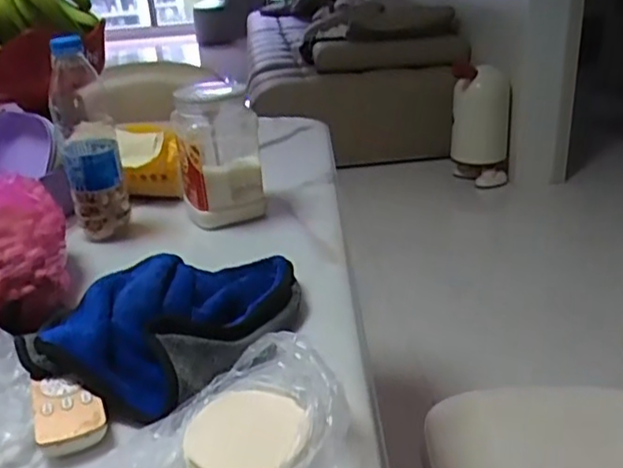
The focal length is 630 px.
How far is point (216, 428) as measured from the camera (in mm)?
417

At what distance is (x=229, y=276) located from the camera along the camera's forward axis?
0.59 meters

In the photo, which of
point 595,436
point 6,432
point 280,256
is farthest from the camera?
point 595,436

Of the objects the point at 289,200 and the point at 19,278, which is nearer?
the point at 19,278

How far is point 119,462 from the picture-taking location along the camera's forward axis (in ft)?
1.32

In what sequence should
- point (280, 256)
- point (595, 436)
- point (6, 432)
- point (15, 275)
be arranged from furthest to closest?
point (595, 436) → point (280, 256) → point (15, 275) → point (6, 432)

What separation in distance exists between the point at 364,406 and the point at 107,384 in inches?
7.36

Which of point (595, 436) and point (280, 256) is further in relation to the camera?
point (595, 436)

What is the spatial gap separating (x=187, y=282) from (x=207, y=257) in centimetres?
14.8

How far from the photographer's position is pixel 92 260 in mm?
705

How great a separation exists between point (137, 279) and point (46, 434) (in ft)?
0.52

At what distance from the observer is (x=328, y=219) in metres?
0.74

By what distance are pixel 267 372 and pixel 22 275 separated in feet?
0.80

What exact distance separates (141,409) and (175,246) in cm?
30.6

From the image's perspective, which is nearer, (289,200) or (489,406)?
(289,200)

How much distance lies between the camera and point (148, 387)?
464 mm

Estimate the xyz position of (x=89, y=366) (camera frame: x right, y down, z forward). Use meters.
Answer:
(-0.161, 0.096, 0.457)

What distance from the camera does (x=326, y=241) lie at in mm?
704

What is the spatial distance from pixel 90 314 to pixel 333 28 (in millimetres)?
2149

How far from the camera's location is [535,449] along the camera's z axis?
851 mm

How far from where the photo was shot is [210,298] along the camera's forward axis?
0.54 m

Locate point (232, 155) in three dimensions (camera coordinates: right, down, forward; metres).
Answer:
(-0.096, -0.095, 0.761)

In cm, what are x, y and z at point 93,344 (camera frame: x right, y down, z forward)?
(-16.5, 8.4, 47.6)
